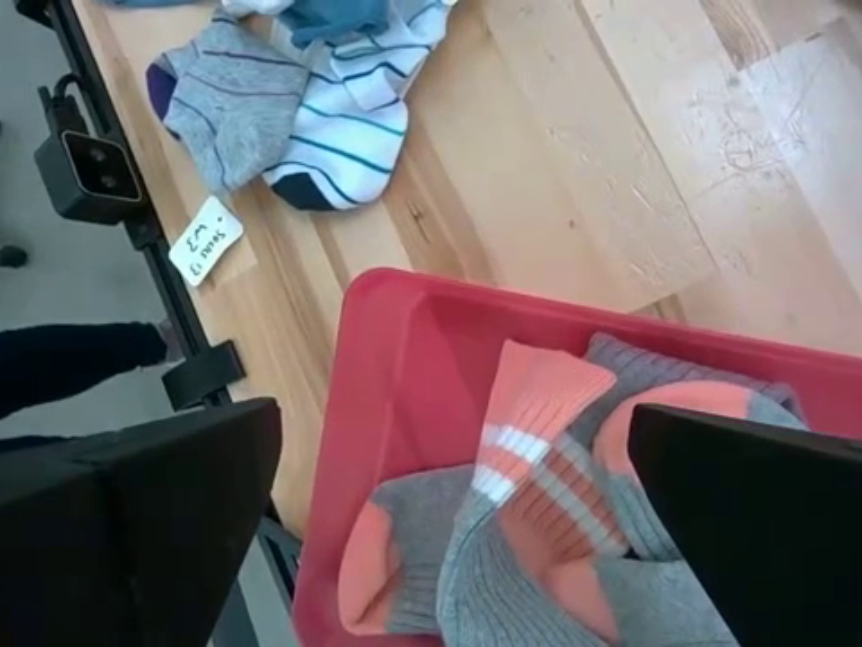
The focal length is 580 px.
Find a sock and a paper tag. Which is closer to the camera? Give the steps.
Sock: at (232, 106), depth ≈ 32.1 cm
Paper tag: at (212, 232), depth ≈ 35.7 cm
Compare the depths: 32.1 < 35.7
Closer: sock
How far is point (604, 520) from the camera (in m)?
0.267
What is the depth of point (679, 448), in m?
0.097
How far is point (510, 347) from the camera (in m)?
0.298
